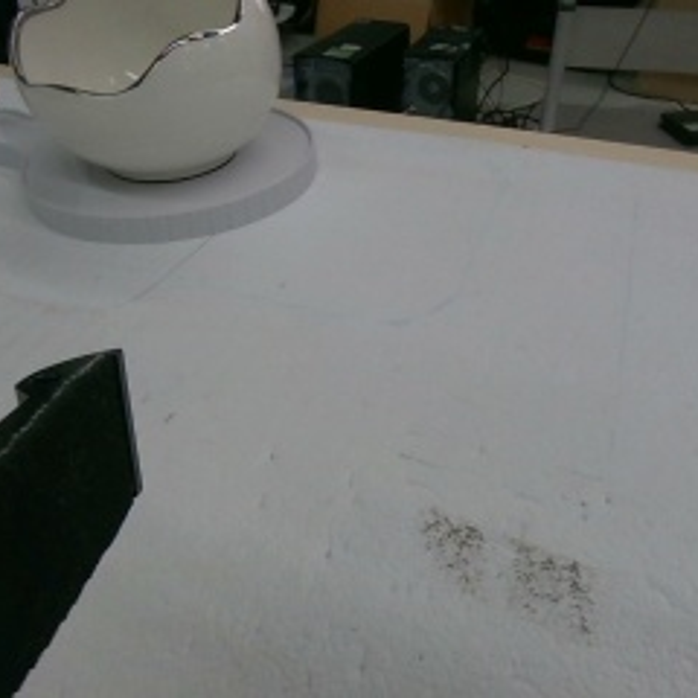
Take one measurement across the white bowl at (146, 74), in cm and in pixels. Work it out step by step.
Physical span ≈ 12.2 cm
Opposite edges: (21, 90), (277, 90)
Span in pixels = 277 − 21 = 256 px
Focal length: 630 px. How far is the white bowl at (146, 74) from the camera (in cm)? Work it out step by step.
Distance from the camera = focal length × physical span ÷ span in pixels = 630 × 12.2 ÷ 256 = 30.0 cm
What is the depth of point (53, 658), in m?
0.16
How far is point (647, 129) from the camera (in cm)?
208.6
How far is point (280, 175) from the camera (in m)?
0.34
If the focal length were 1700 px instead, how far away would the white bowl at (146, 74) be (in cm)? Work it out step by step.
Distance from the camera = focal length × physical span ÷ span in pixels = 1700 × 12.2 ÷ 256 = 81.0 cm
